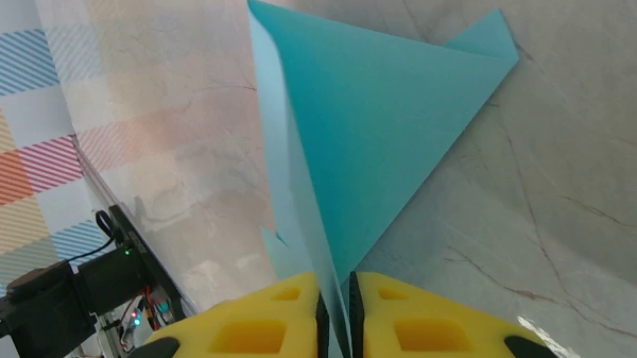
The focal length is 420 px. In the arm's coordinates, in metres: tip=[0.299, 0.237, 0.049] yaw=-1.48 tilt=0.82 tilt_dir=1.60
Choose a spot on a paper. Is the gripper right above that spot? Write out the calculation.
Paper: at (369, 146)
Going straight down, the gripper lands at: (444, 217)
Gap right in the picture ≈ -0.013 m
Gap up in the picture ≈ 0.024 m
Picture right, in the arm's axes = (cos(yaw), sin(yaw)) = (cos(-1.48), sin(-1.48)) = (0.091, -0.996)
Picture up, in the arm's axes = (-sin(yaw), cos(yaw)) = (0.996, 0.091)
Move = gap right × picture right + gap up × picture up = -0.013 × (0.091, -0.996) + 0.024 × (0.996, 0.091) = (0.023, 0.015) m
Target = tip + move = (0.299, 0.237) + (0.023, 0.015) = (0.322, 0.252) m
Length of the move = √(0.023² + 0.015²) = 0.027 m
Lined up (within 0.02 m)? 0.027 ≥ 0.02, so no
